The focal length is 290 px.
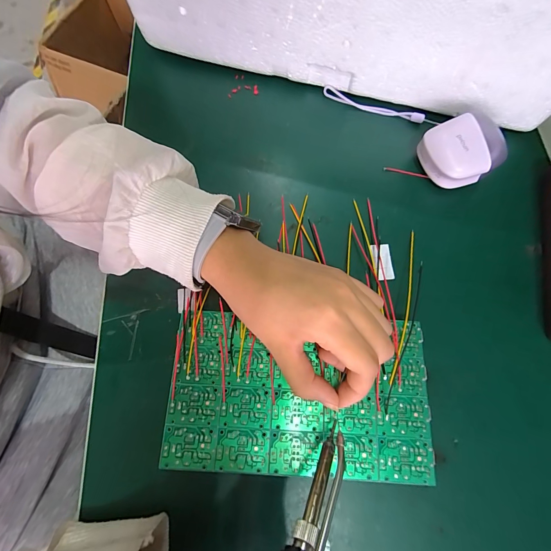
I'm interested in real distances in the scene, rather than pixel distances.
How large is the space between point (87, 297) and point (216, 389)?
0.242 m

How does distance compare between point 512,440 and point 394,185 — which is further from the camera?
point 394,185

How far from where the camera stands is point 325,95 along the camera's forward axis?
0.295 m

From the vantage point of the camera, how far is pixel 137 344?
224mm

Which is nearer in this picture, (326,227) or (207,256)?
(207,256)

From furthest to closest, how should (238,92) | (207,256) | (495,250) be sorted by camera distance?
(238,92) > (495,250) > (207,256)

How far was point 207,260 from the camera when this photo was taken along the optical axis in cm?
19.3

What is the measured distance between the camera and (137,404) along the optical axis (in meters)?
0.216

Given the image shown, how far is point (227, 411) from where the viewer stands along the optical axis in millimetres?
198

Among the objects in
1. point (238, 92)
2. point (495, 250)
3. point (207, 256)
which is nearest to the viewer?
point (207, 256)

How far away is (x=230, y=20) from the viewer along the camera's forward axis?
252 mm

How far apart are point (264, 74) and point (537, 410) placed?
0.367 m

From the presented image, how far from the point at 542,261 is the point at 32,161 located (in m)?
0.400

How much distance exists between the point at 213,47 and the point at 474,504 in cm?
42.5

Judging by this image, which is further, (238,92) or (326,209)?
(238,92)

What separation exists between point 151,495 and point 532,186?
15.47 inches

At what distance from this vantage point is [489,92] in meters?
0.244

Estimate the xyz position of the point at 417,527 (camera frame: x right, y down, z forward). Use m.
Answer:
(0.092, 0.164, 0.191)

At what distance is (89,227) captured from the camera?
22.7 cm

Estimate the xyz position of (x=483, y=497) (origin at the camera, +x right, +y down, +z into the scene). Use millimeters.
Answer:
(138, 147, 195)

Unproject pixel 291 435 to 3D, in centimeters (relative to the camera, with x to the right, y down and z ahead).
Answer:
(1.1, 10.6, 19.3)

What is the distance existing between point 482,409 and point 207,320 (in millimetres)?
206

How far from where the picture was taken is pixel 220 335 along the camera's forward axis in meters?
0.213
